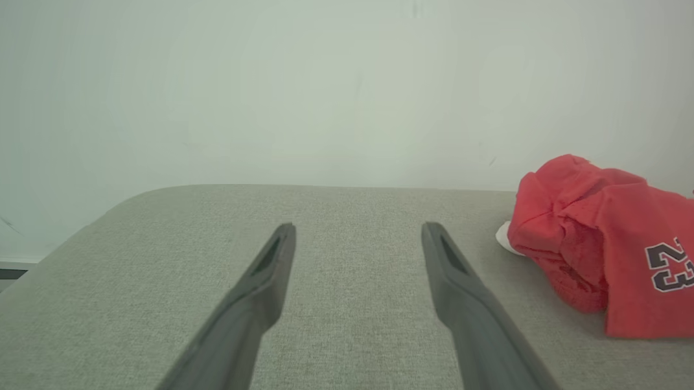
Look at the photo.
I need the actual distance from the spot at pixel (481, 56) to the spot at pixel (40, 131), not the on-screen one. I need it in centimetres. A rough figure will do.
82 centimetres.
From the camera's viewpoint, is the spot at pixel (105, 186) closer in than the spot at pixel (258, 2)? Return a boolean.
False
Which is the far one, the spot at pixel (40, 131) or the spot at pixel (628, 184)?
The spot at pixel (40, 131).
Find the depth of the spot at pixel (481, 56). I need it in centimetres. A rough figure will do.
54 centimetres.
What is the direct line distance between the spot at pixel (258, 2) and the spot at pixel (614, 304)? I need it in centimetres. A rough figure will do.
60 centimetres.
